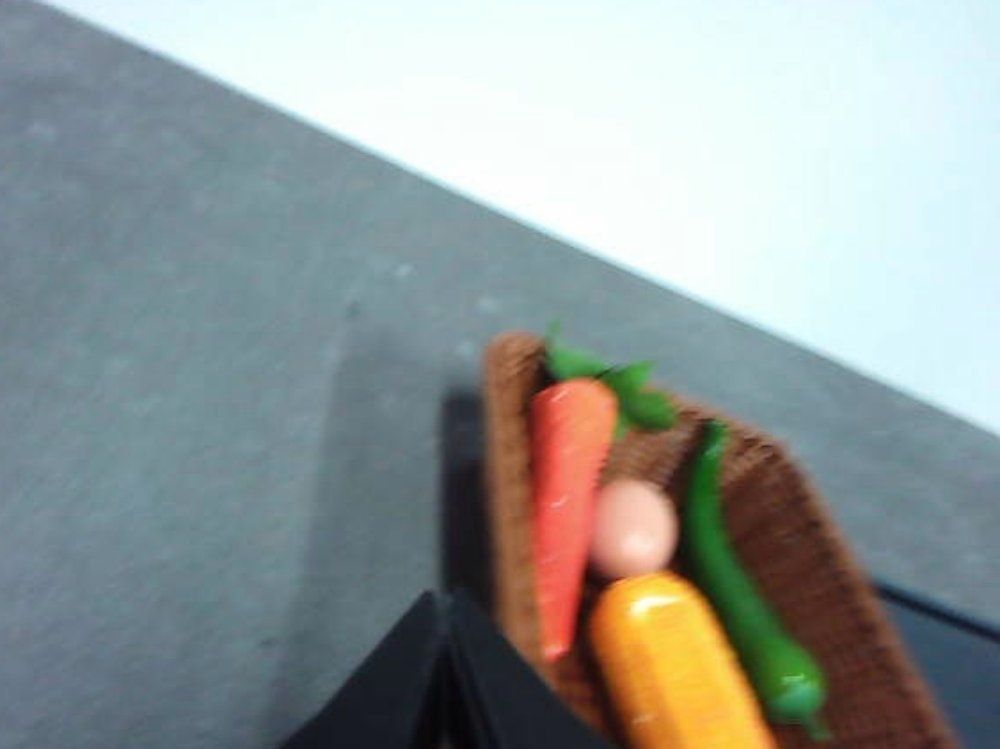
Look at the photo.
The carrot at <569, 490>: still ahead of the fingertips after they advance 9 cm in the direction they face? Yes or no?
yes
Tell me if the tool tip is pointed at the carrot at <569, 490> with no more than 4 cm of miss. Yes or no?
no
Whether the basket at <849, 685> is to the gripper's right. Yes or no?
yes
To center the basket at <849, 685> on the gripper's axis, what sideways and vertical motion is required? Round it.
You'd move 17 cm to the right and 16 cm down.
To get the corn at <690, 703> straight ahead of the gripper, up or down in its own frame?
To aim directly at the corn at <690, 703>, the end effector must shift, in its own frame, down.
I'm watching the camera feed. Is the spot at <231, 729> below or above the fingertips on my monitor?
The spot at <231, 729> appears below the fingertips in the frame.
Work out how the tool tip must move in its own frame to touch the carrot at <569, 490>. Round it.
Measured from the fingertips in the end effector's frame, the carrot at <569, 490> lies 5 cm to the right, 9 cm down and 22 cm forward.
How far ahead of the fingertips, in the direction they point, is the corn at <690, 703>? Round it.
It's 13 cm.
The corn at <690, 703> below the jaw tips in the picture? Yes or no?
Yes.
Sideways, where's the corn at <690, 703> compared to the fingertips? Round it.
That's 9 cm to the right.
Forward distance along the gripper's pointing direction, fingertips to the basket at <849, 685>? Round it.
18 cm forward.
